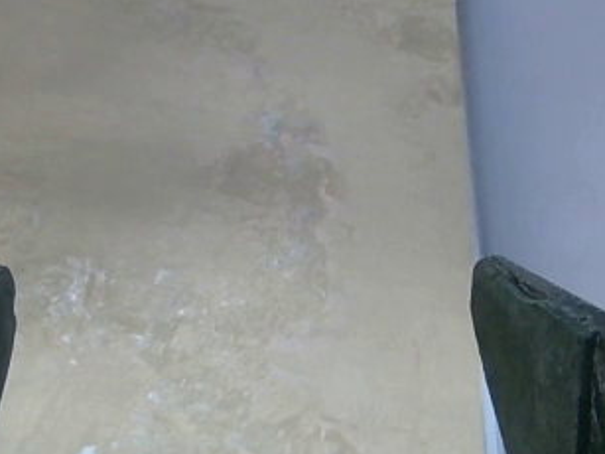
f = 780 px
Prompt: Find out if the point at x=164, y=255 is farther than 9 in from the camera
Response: Yes

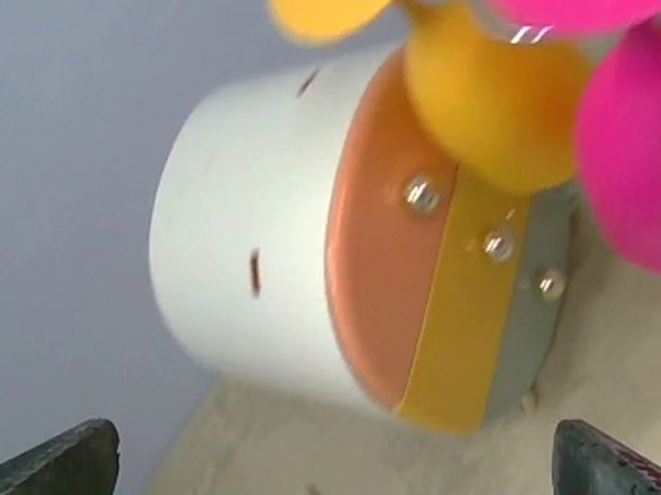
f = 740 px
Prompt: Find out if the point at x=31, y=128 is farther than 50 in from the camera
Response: No

